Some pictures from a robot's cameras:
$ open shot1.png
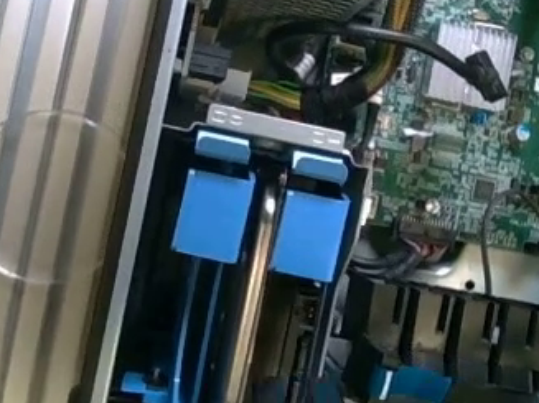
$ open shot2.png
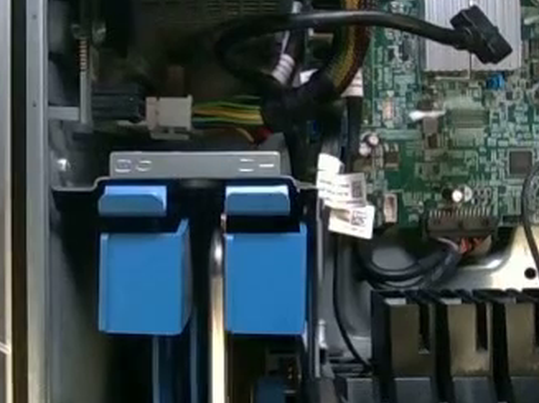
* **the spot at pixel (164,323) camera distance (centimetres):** 17.1
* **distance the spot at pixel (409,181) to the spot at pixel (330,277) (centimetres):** 6.0
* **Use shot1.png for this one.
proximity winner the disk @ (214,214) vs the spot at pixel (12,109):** disk @ (214,214)
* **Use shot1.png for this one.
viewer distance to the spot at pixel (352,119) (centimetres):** 30.0
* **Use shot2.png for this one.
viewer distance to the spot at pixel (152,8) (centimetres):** 21.0
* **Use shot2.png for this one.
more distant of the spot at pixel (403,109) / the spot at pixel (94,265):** spot at pixel (403,109)
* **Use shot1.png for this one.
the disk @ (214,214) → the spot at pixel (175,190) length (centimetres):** 1.9
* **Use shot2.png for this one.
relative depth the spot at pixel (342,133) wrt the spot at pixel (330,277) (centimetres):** -6.1
